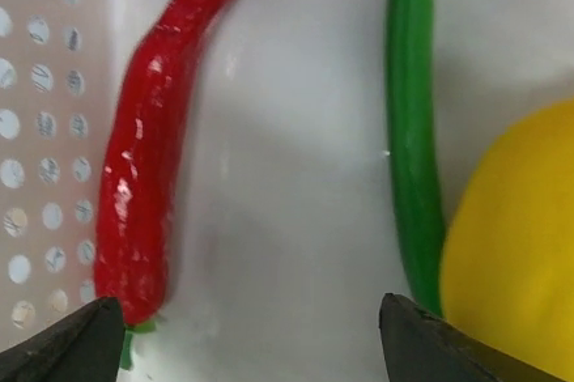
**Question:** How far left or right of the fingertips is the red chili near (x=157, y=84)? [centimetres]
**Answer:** left 3.0

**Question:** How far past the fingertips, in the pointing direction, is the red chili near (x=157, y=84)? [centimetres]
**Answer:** 7.1

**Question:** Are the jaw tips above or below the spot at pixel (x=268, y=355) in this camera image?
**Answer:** above

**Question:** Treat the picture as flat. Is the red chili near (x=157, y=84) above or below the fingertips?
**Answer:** above

